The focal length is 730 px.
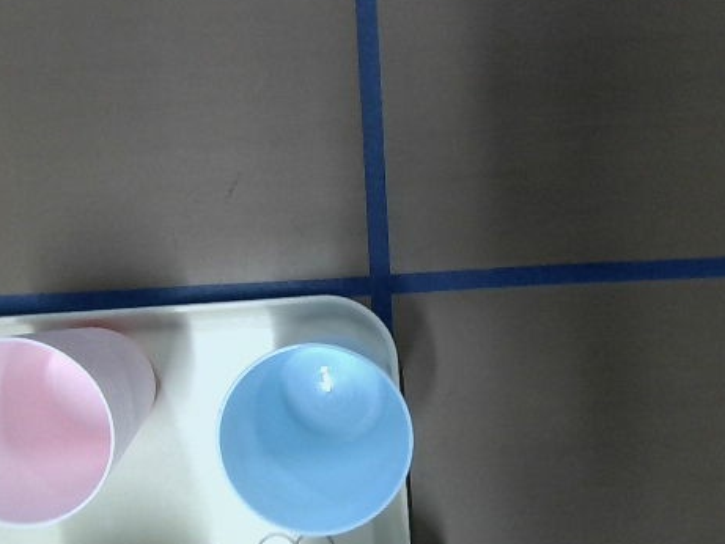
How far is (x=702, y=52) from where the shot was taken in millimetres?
344

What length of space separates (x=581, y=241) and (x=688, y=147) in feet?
0.221

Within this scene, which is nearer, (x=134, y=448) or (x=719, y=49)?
(x=719, y=49)

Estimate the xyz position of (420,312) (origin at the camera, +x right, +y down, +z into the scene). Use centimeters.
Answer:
(2.9, 2.0, 36.0)

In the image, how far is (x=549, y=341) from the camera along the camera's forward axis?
0.358 m

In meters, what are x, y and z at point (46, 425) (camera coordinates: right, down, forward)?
(-0.150, 0.073, 0.350)

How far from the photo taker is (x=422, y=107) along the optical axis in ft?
1.154

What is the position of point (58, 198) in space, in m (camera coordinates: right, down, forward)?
(-0.147, -0.035, 0.363)

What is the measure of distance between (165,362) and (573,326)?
203mm

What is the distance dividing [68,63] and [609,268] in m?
0.278

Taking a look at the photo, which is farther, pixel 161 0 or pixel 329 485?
pixel 161 0

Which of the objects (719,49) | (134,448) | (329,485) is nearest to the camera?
(329,485)

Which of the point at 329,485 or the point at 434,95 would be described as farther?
the point at 434,95

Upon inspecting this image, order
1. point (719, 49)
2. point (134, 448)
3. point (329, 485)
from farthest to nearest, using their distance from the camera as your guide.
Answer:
point (134, 448), point (719, 49), point (329, 485)

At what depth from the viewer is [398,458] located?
0.296m

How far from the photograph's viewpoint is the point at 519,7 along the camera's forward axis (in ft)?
1.135

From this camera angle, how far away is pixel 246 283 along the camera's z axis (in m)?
0.363

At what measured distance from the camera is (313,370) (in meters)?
0.362

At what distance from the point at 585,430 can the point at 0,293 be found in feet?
0.983

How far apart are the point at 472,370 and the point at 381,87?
0.145m

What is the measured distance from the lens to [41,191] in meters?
0.363

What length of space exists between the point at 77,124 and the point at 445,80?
177 millimetres

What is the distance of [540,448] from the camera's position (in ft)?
1.192
